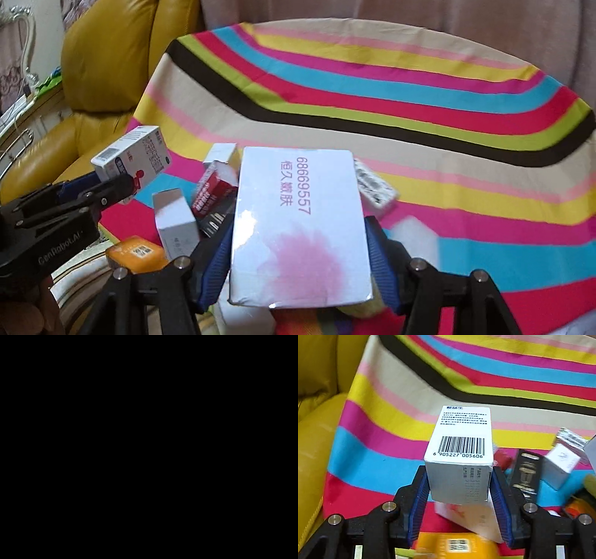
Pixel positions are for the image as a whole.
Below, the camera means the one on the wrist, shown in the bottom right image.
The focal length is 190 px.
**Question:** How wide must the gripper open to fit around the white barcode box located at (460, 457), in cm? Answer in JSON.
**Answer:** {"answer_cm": 3.8}

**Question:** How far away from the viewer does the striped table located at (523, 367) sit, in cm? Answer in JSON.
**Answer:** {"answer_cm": 53.8}

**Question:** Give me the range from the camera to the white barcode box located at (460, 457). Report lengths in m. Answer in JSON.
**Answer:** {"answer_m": 0.102}

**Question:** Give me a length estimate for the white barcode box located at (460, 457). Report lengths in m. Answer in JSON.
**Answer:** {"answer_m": 0.072}

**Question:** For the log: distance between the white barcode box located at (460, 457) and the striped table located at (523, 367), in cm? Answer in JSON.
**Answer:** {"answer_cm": 51.0}

